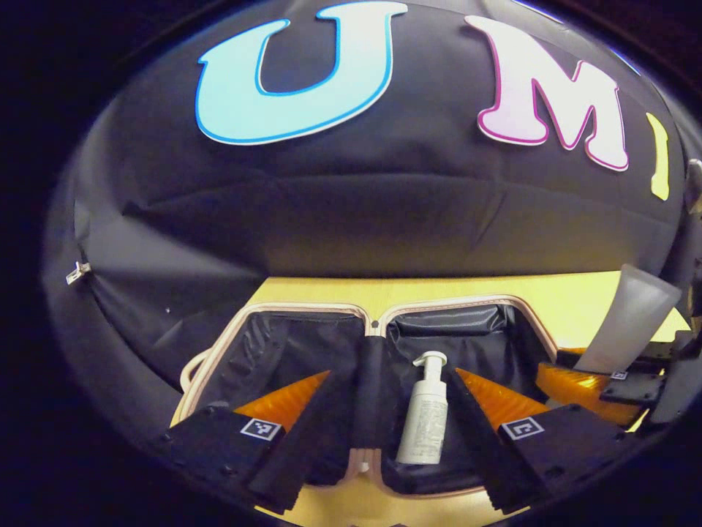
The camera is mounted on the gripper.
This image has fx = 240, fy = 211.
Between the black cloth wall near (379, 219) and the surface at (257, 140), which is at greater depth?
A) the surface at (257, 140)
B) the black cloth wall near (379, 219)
B) the black cloth wall near (379, 219)
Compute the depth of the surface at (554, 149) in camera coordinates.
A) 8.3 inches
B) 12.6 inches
A) 8.3 inches
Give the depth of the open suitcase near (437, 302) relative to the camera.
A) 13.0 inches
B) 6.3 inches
A) 13.0 inches
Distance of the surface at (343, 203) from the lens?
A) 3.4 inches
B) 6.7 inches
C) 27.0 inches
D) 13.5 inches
D) 13.5 inches
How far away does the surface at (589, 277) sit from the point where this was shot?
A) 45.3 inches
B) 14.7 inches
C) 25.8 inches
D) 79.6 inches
B) 14.7 inches
